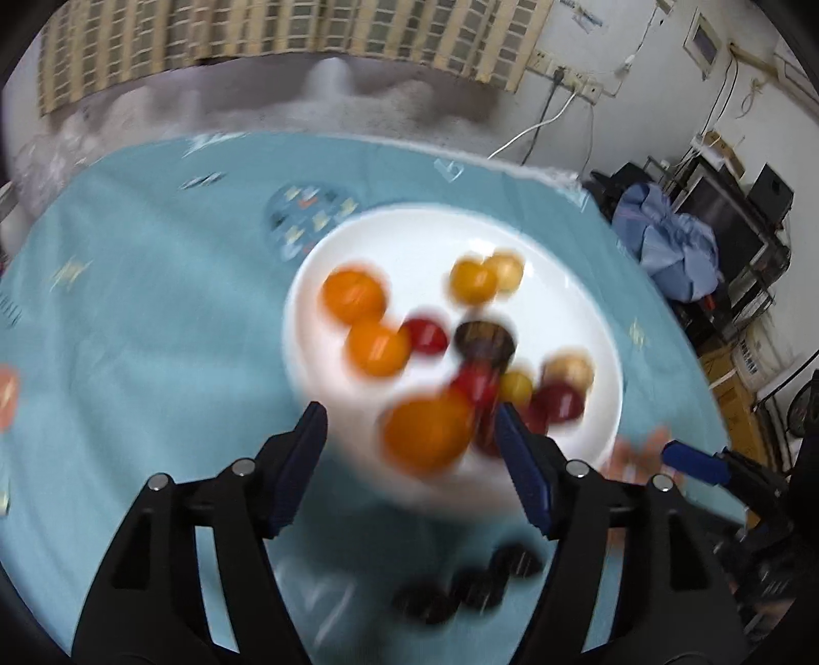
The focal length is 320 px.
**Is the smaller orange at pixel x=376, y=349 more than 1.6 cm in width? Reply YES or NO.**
YES

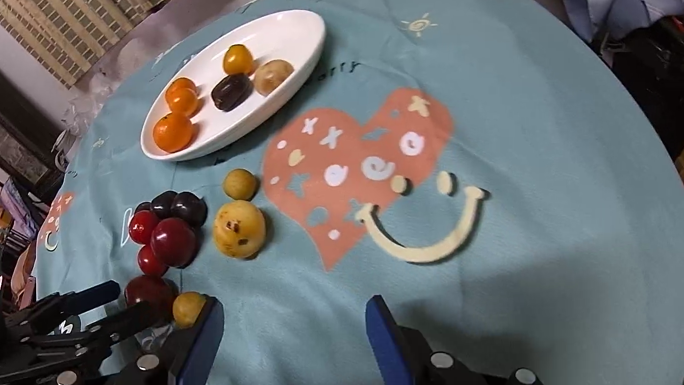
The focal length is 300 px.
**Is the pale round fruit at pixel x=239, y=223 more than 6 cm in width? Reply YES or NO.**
NO

